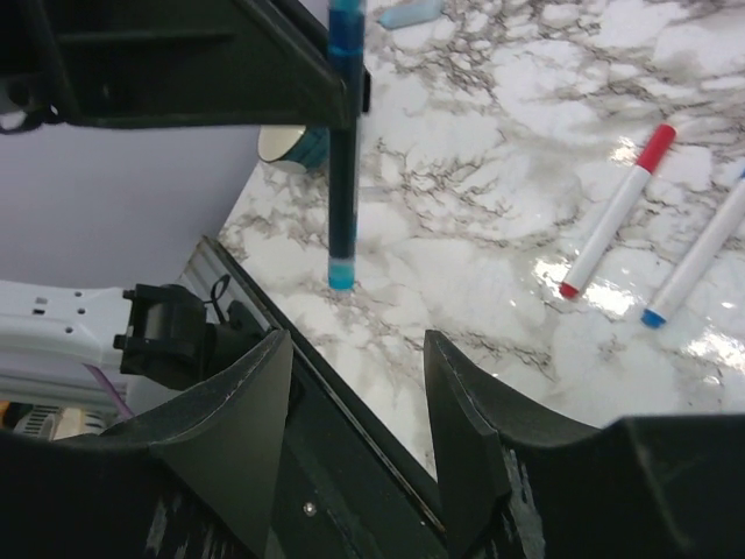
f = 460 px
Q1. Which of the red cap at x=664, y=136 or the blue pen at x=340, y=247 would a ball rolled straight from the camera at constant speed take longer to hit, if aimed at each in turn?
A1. the red cap

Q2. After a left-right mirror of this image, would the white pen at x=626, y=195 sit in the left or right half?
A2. left

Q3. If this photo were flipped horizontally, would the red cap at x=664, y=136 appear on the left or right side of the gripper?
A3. left

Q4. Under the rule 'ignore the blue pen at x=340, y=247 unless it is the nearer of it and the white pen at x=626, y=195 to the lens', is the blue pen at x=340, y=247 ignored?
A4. no

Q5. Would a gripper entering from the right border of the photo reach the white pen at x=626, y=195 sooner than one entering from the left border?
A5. yes

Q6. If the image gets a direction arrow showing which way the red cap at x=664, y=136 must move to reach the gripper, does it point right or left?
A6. left

